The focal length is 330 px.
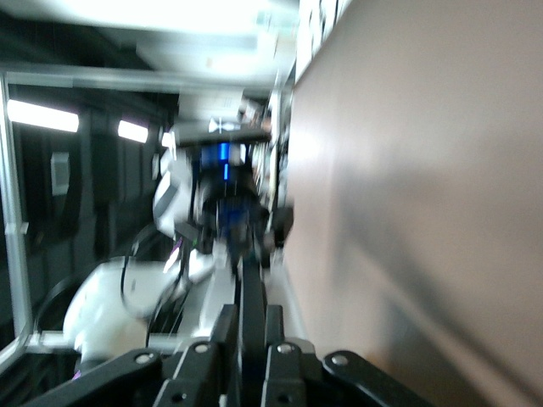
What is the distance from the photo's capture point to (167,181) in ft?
1.66

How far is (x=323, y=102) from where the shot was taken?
772mm

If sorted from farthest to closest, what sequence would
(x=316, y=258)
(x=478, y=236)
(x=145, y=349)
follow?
1. (x=316, y=258)
2. (x=478, y=236)
3. (x=145, y=349)

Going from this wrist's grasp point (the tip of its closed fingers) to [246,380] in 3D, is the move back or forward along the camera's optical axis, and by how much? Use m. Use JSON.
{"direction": "back", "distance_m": 0.035}

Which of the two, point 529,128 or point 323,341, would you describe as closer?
point 529,128

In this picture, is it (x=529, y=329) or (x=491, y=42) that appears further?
(x=491, y=42)

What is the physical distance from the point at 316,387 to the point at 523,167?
18.1 cm

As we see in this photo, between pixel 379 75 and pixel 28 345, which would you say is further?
pixel 28 345

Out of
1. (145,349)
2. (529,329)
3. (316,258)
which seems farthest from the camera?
(316,258)

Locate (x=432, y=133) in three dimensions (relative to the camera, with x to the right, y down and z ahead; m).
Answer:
(0.145, -0.065, 0.298)

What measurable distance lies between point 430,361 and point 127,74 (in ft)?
4.59

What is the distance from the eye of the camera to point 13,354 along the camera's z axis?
1385 millimetres

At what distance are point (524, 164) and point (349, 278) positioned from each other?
0.37 m

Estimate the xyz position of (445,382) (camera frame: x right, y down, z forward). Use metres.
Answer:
(0.141, 0.146, 0.267)

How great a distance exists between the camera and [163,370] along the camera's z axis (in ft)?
0.37

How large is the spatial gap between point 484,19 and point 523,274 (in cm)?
18.0

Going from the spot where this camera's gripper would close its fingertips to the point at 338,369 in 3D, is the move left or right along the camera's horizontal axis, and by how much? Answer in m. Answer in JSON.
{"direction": "right", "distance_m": 0.032}

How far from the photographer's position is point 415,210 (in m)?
0.33

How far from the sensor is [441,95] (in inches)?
11.21

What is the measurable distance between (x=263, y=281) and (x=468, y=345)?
165 mm

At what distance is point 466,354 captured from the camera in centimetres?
24.1

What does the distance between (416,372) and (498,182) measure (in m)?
0.20

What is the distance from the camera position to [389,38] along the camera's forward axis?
1.324 ft

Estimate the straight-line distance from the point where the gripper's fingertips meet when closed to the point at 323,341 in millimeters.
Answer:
592

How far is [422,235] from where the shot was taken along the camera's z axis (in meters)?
0.31

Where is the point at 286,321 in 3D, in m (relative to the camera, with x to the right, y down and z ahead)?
(0.009, 0.079, 0.221)

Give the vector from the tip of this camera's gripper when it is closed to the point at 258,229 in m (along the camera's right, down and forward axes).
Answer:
(-0.003, -0.038, 0.132)
